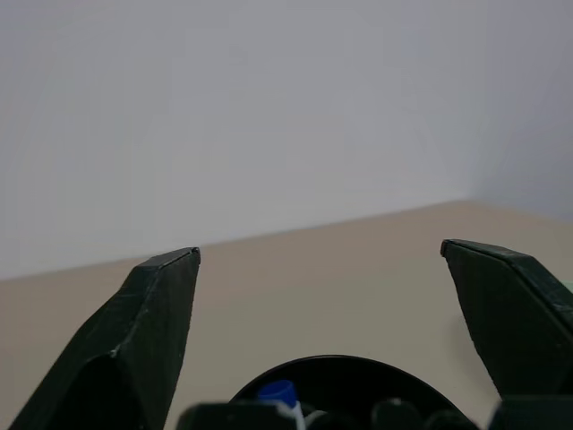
If I drew a straight line from the spot at (479,340) to the spot at (536,98), how long would it be (cm)? 94.6
Tell me if the spot at (478,163) is beyond 50 cm from the camera. Yes or no? yes
Work out how far the spot at (536,98) is from the camera's viewpoint. Use cm. 80.6
How far from the spot at (492,184) is the spot at (166,401) (cm)? 92.5
Taking 4 cm as the threshold, is the spot at (166,401) beyond it from the camera? Yes or no? yes
How far is the spot at (492,184) from where the picture was taken (cm)? 83.1
How far into the scene is the spot at (492,248), counting from the camera (cm)? 8.5
How far from the camera would you say the spot at (115,303) is (cm)? 6.6
